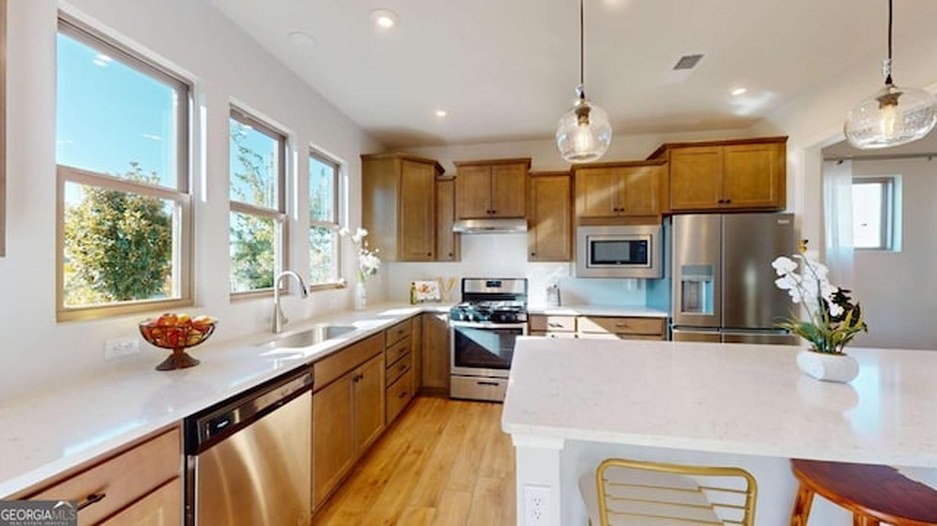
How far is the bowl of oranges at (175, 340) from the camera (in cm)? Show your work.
Endpoints: (138, 328), (216, 328)
Actual span ≈ 32.1 cm
Span in pixels = 216 - 138 = 78 px
Focal length ≈ 360 px
Depth = focal length · actual span / span in pixels = 360 · 32.1 / 78 = 148.2 cm
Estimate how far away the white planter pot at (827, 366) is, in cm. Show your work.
Endpoints: (796, 363), (858, 369)
Actual span ≈ 22.1 cm
Span in pixels = √((858 - 796)² + (369 - 363)²) = 62 px
Depth = focal length · actual span / span in pixels = 360 · 22.1 / 62 = 128.3 cm
